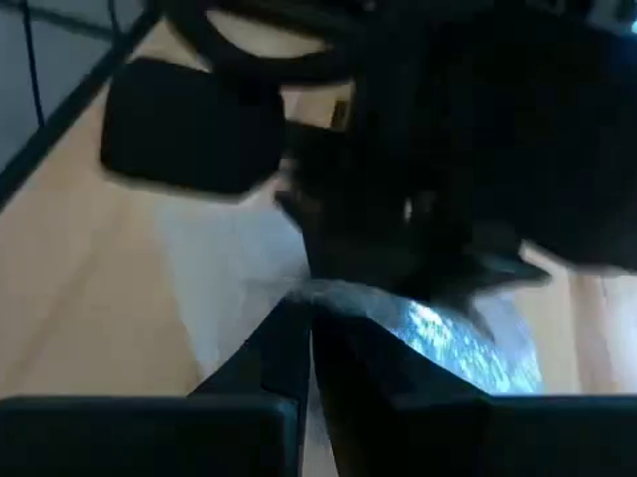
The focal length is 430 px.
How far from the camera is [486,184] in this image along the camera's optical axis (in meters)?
0.103

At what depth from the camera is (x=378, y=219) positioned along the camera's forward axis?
0.117 metres

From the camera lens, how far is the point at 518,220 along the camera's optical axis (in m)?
0.105

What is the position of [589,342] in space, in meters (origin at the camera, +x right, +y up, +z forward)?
(0.152, -0.059, 0.253)

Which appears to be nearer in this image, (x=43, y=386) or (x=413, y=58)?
(x=413, y=58)

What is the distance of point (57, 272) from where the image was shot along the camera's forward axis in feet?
0.705

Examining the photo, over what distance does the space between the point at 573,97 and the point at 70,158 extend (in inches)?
10.17

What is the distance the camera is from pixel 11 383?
186 mm

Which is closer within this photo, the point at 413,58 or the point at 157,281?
the point at 413,58

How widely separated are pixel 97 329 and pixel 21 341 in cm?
3.5

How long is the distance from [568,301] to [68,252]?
0.944ft

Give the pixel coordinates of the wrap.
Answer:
(368, 308)

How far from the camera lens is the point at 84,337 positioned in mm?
202

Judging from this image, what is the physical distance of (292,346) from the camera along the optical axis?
0.072 m

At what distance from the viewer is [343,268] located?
4.88 inches

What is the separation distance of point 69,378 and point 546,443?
213 millimetres

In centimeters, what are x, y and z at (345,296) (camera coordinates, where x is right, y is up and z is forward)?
(0.6, -1.4, 10.3)
